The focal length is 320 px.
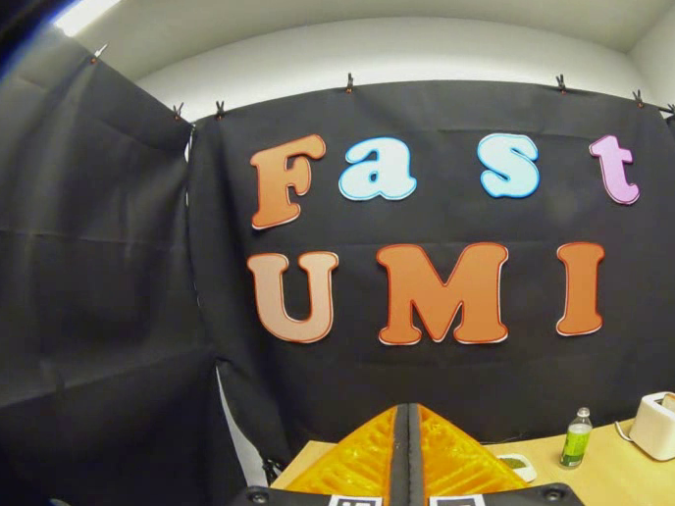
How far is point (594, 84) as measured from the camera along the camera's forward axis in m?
0.75

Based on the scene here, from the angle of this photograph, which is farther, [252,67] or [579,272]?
[252,67]

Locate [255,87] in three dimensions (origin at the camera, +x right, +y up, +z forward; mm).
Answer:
(-391, 805, 1160)

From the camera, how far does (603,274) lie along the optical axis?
673mm

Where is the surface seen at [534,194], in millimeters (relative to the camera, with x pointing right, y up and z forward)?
(556, 204, 763)

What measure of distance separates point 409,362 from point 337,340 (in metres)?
0.23

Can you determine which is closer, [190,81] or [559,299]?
[559,299]

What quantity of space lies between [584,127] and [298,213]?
1.02 meters

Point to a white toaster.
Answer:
(664, 426)

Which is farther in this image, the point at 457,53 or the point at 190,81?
the point at 190,81

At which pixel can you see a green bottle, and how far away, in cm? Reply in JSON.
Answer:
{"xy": [577, 438], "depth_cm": 44.3}

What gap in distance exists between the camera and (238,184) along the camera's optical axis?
109.8 cm

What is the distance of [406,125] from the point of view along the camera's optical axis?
91.3cm

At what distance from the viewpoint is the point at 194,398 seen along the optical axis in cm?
91.0

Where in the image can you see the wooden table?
(637, 473)

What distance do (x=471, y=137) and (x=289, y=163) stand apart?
0.60 metres

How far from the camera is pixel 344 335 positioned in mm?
894

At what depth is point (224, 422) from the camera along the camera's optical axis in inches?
39.31

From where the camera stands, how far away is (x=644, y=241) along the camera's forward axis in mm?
639

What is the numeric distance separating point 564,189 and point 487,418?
81.8cm
